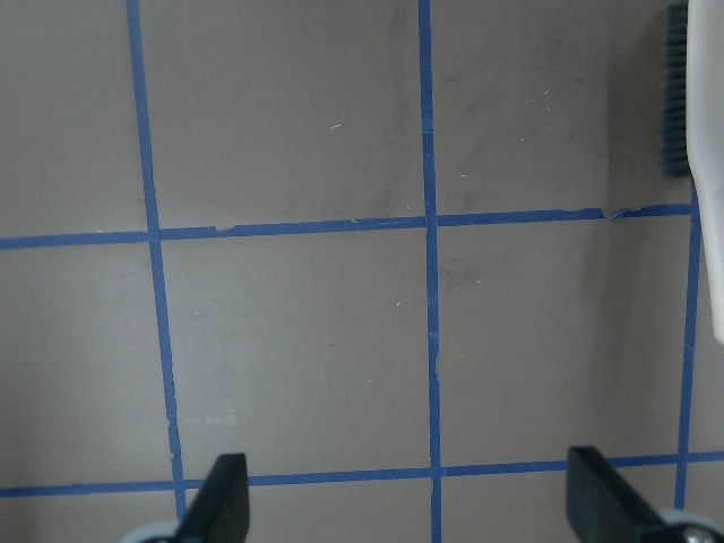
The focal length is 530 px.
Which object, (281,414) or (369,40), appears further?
(281,414)

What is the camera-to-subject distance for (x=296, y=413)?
491 mm

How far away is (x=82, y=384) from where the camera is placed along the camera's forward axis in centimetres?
48.4

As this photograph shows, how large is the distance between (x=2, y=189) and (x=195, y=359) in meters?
0.222

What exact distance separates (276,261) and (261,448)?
17.9 cm

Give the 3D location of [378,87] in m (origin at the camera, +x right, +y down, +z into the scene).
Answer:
(0.013, -0.158, 0.446)

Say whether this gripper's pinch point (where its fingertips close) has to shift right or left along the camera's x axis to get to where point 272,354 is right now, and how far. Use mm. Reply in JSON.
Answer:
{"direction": "left", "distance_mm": 96}

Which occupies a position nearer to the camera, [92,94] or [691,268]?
[92,94]

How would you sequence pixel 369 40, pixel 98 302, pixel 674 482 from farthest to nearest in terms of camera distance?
1. pixel 674 482
2. pixel 98 302
3. pixel 369 40

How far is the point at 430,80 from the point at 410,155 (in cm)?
6.4

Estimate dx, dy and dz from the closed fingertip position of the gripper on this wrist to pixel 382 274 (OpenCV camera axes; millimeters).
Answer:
(5, -57, 311)

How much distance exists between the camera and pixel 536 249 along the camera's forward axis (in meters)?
0.470

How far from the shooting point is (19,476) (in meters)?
0.497

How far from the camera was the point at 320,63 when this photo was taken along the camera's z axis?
0.442 m

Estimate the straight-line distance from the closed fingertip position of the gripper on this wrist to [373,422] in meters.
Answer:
0.343

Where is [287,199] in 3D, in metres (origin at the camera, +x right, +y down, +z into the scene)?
(-0.066, -0.064, 0.460)

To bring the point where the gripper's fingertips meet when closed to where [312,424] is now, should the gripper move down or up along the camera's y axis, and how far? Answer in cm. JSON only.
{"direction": "down", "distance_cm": 8.4}

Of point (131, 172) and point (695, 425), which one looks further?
point (695, 425)

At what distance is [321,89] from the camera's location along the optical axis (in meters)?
0.445

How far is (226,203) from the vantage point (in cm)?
45.9

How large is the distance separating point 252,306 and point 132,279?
10.9 cm

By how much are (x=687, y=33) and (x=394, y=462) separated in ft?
1.431

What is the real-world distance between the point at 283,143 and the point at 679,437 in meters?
0.461

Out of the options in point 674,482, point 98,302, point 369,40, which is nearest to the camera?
point 369,40

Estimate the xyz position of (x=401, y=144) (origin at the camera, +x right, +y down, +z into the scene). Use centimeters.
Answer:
(3.2, -11.1, 45.3)

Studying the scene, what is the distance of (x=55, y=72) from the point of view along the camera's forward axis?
440 mm

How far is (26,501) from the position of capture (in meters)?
0.501
